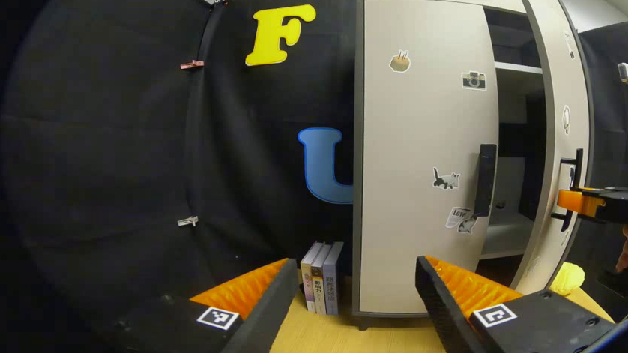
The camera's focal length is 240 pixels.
nearer the camera? the spot at (315, 265) or the spot at (333, 213) -> The spot at (315, 265).
Compute the depth of the spot at (495, 212) in camera coordinates. Give it in cm. -> About 61.5 cm.
From this vantage point, how far off is the spot at (513, 253), in cm? -> About 38.8 cm.
Depth of the spot at (171, 79) from the viewer, in cm? -> About 74.7 cm.
How far off is the spot at (505, 232) from whoever took this picture, in cm? -> About 47.9 cm.
How far away does the spot at (414, 180) sit from the point where this was shot, in cm? -> About 40.6 cm.
Length of the straight line joining the spot at (171, 79) and the spot at (505, 232), in cm? -> About 125.8 cm.
